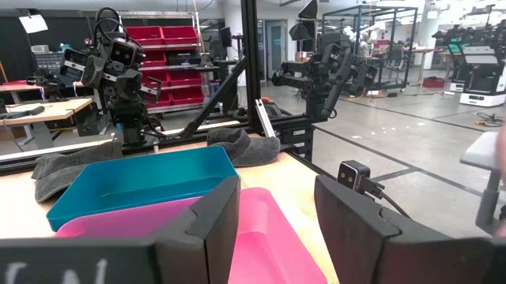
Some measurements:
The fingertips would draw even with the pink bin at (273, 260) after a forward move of 15.7 cm.
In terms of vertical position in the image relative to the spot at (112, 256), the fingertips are further up.
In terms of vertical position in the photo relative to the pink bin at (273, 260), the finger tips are further up.
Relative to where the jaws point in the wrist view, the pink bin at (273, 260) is 19.3 cm down.
